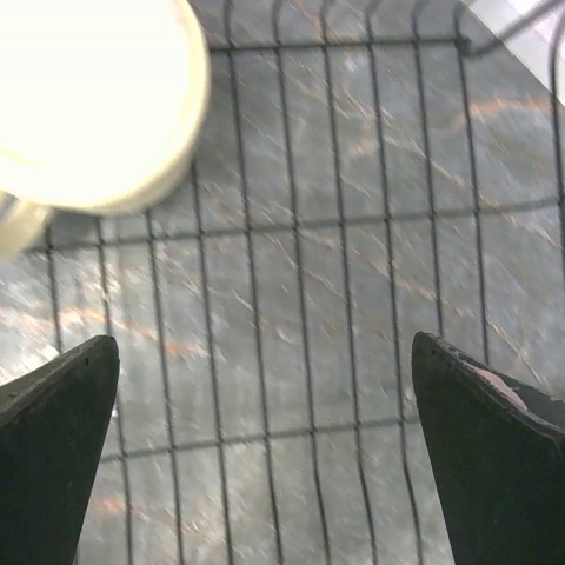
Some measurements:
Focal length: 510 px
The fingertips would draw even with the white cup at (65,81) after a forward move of 91mm.
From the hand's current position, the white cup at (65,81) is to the left.
